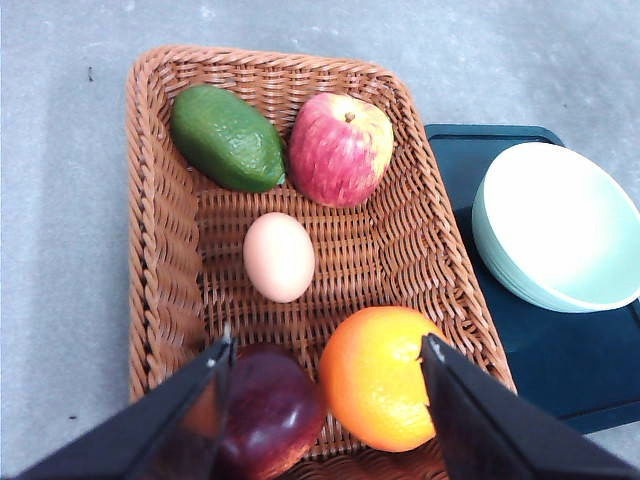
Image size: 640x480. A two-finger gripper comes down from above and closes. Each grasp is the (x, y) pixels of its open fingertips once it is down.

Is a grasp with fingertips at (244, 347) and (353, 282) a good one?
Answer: No

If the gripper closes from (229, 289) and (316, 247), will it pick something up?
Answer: Yes

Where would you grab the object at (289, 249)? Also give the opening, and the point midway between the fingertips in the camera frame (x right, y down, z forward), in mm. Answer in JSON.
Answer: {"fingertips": [[225, 275], [320, 260]], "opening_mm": 64, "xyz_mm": [-38, 19, 299]}

